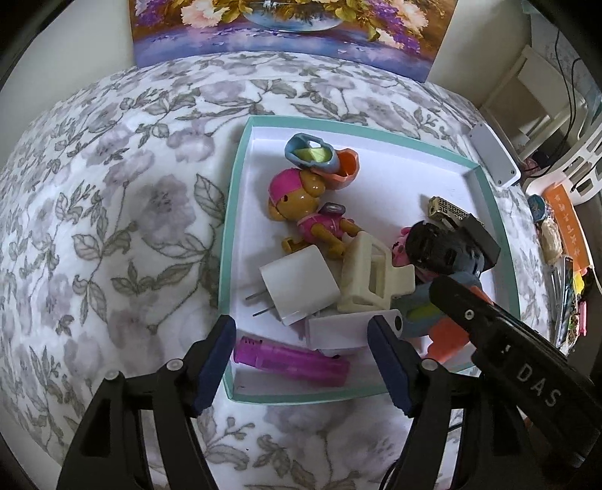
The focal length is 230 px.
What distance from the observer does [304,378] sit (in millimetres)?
145

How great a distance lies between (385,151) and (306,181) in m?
0.129

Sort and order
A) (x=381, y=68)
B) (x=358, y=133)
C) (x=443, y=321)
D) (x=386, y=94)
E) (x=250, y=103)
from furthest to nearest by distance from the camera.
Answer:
(x=381, y=68) > (x=386, y=94) > (x=250, y=103) > (x=358, y=133) > (x=443, y=321)

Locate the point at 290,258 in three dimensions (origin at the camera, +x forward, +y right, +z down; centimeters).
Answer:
(14.8, -0.6, -0.1)

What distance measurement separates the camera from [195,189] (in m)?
0.184

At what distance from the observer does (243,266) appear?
167 mm

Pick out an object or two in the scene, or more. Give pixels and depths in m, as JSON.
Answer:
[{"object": "teal-rimmed white tray", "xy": [229, 241], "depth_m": 0.152}, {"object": "purple lighter", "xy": [289, 362], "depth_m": 0.143}]

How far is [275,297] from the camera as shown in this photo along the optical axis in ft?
0.453

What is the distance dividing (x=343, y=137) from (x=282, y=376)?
220 mm

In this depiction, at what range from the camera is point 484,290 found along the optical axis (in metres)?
0.192

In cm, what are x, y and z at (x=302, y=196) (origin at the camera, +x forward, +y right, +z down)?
(15.3, 0.2, -4.3)

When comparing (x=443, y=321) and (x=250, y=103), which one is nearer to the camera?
(x=443, y=321)

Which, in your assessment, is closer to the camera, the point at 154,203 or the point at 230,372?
the point at 230,372

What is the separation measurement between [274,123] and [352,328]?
0.186 meters

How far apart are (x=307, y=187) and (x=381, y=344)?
109mm

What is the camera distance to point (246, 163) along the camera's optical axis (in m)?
0.190

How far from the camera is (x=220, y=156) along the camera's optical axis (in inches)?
7.76

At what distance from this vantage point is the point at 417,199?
0.688 feet
